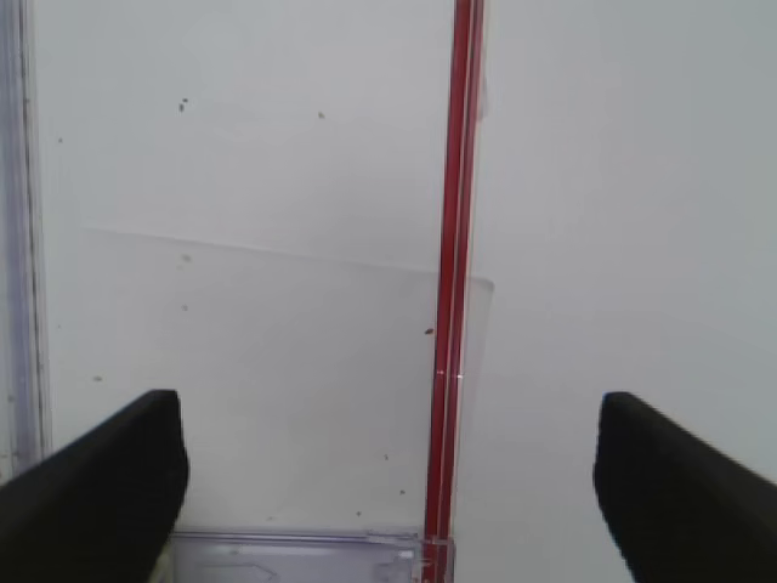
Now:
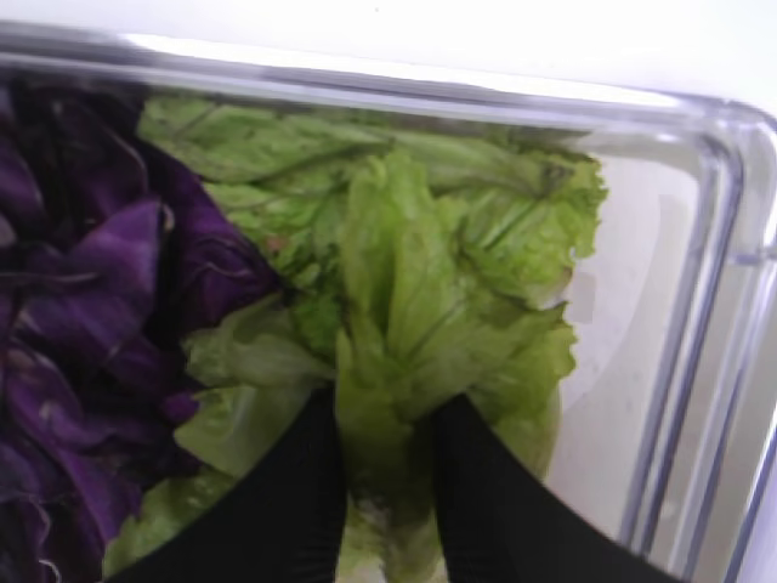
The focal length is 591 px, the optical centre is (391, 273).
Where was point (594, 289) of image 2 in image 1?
out of view
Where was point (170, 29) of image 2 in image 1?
out of view
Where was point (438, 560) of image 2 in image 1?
out of view
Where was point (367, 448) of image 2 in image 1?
out of view
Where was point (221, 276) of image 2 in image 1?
out of view
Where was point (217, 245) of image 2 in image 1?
out of view
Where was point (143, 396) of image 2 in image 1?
out of view
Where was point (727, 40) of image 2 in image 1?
out of view
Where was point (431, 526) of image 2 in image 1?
out of view
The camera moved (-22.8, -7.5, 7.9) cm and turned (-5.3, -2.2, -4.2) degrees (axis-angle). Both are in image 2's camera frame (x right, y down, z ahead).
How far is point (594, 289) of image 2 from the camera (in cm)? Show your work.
Same point in image 1: out of view, so can't triangulate
Depth by eye ≈ 14.1 cm
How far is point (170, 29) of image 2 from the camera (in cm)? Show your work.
Same point in image 1: out of view, so can't triangulate
Depth by eye ≈ 12.9 cm
